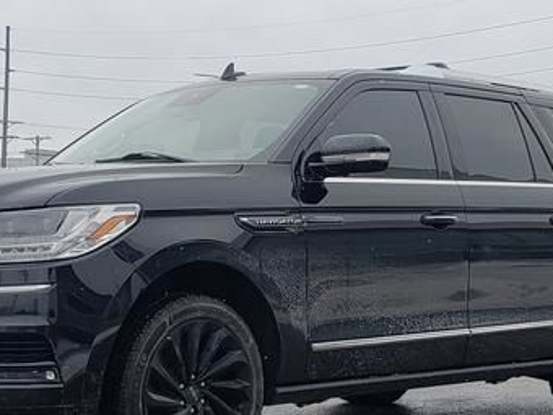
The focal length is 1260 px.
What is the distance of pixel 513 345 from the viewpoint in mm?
6426

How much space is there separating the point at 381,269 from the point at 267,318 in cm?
69

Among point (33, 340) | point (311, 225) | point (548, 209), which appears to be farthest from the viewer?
point (548, 209)

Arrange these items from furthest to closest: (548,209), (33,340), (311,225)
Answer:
1. (548,209)
2. (311,225)
3. (33,340)

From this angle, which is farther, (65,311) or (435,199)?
(435,199)

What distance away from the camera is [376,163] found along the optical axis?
546cm

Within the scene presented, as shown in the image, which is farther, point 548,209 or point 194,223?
point 548,209

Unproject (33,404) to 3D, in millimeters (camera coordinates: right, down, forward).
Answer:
(-886, 716, 4555)

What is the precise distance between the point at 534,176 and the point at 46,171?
2894 mm

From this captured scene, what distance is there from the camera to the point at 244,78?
251 inches

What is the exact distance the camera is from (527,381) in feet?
31.7

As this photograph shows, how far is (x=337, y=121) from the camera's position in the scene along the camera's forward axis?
5829mm

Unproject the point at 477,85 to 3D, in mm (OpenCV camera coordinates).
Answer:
(1064, -645, 6746)

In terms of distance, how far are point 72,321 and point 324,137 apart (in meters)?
1.66

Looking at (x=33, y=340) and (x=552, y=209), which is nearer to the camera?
(x=33, y=340)

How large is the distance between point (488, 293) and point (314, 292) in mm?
1223

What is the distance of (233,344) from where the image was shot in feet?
16.7

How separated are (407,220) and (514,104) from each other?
1388 mm

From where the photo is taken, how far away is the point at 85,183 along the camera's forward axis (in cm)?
482

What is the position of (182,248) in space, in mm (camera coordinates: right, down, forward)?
(-365, 159, 4921)

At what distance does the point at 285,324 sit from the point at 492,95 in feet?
7.07

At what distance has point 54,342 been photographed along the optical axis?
4539mm

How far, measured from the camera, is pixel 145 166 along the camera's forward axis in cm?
523
